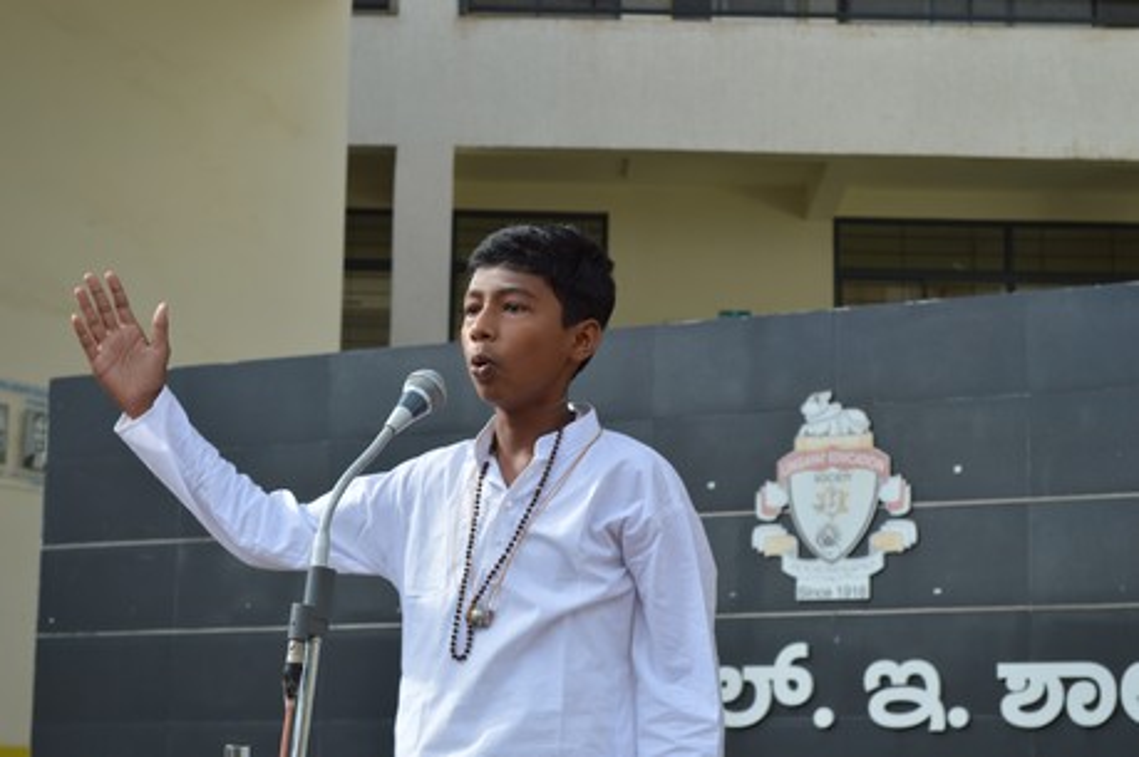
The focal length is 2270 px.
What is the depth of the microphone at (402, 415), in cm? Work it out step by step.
Edge pixels: (438, 372), (310, 564)
Real size across the line of sight ≈ 39.8 cm
Apparent size = √((438 - 310)² + (564 - 372)²) = 231 px
Depth = focal length × real size / apparent size = 2270 × 39.8 / 231 = 391.1 cm
